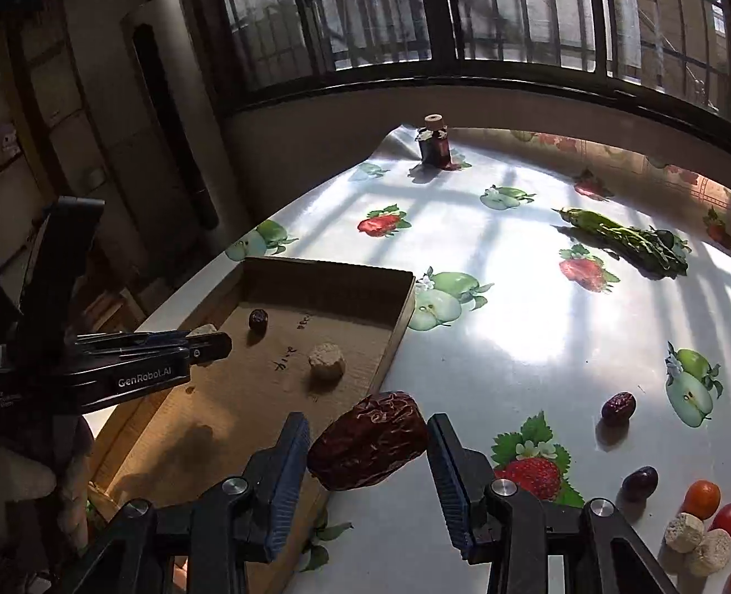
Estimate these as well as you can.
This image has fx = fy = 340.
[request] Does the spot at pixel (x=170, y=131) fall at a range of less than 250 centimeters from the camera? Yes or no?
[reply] yes
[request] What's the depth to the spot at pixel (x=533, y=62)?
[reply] Roughly 94.0 centimeters.
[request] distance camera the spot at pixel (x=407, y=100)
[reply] Maybe 118.9 centimeters.
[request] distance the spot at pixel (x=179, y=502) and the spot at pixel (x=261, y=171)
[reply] Just about 193.3 centimeters.
